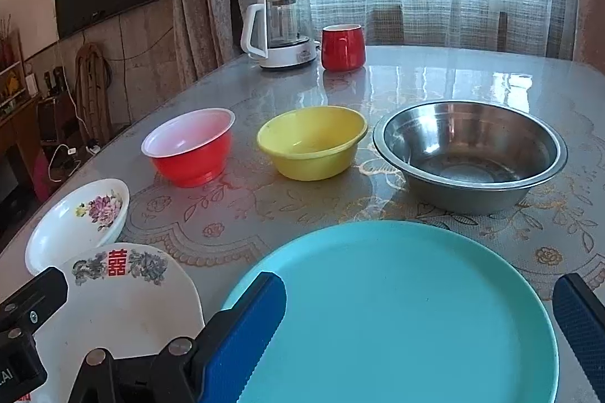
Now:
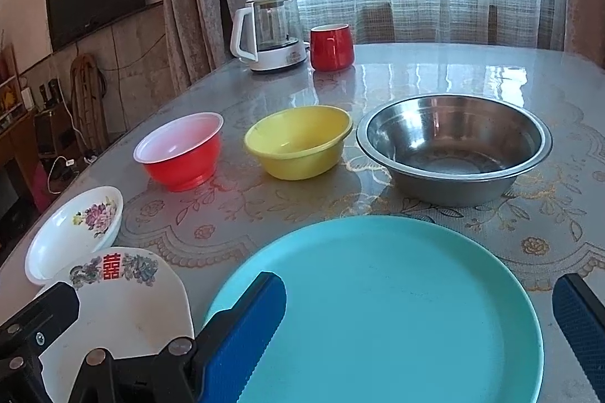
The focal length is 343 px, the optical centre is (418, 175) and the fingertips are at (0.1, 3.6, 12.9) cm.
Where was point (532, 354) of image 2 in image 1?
[548, 364]
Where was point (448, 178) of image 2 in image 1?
[465, 185]
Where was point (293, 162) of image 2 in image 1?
[305, 162]
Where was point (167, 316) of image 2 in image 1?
[175, 316]
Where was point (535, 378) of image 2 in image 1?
[551, 389]
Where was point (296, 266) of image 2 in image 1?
[308, 269]
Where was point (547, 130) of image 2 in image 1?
[563, 142]
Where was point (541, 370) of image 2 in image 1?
[556, 380]
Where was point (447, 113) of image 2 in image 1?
[463, 120]
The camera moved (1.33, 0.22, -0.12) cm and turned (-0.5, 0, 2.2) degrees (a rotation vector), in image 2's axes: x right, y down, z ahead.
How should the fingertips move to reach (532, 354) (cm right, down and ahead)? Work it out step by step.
Match in image 1: (548, 364)
Lens distortion: too large to triangulate
Estimated depth ~ 16.7 cm
Right of the camera ~ 6.5 cm
Down from the camera ~ 10.1 cm
Offset = (right, down, depth) - fingertips = (6.5, 10.1, 16.7) - (0.1, 3.6, 12.9) = (6.4, 6.5, 3.8) cm
Is that point where the fingertips would close? no
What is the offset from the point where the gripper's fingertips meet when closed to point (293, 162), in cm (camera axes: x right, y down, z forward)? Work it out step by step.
Match in image 1: (305, 162)
Lens distortion: too large to triangulate
Estimated depth ~ 30.2 cm
Right of the camera ~ -11.5 cm
Down from the camera ~ -1.3 cm
Offset = (right, down, depth) - fingertips = (-11.5, -1.3, 30.2) - (0.1, 3.6, 12.9) = (-11.6, -4.9, 17.3) cm
Is that point where the fingertips would close? no
